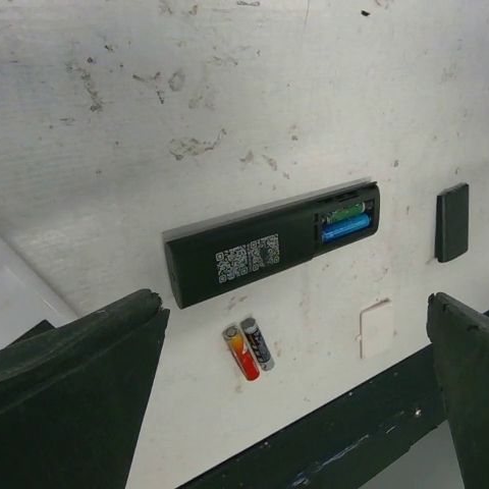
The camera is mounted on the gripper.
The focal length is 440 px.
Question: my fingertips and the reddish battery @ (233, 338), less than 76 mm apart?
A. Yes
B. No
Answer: B.

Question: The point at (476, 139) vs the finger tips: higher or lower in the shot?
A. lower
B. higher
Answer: B.

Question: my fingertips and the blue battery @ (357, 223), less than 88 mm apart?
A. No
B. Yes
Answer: A.

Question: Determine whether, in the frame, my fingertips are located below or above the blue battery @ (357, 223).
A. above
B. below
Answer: B.

